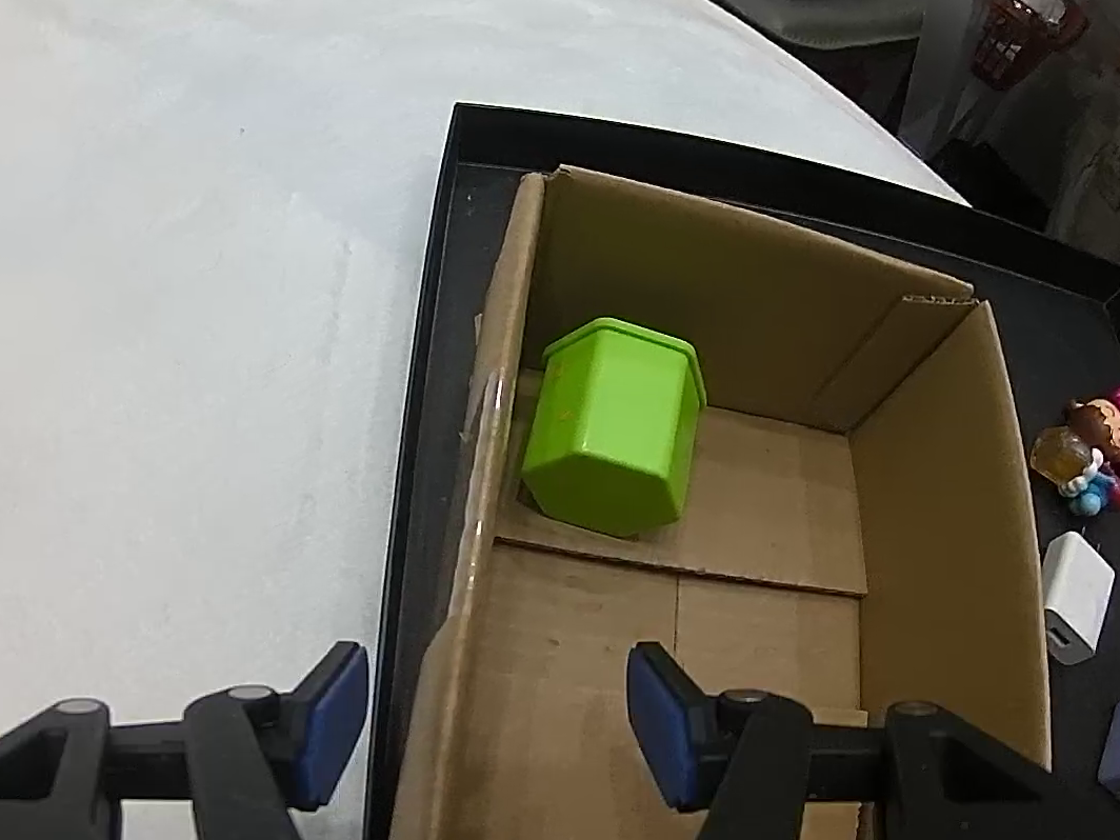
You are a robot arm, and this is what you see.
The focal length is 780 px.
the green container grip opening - 5cm
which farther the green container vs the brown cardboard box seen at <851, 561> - The brown cardboard box
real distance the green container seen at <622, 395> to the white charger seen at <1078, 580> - 23cm
